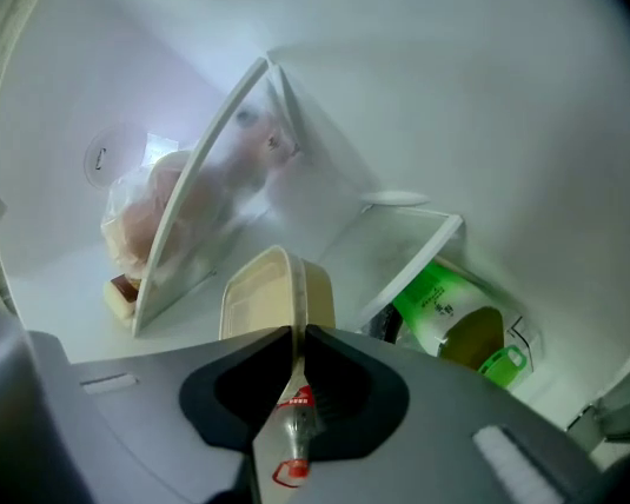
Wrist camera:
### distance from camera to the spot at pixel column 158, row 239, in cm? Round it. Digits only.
14

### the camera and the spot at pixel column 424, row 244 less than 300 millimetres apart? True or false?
True

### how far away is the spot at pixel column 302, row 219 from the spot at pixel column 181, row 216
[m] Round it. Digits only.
0.27

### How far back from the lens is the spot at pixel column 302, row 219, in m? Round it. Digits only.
0.40

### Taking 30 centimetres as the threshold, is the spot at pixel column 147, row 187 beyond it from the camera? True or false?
False

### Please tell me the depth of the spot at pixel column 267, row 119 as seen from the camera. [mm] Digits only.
168

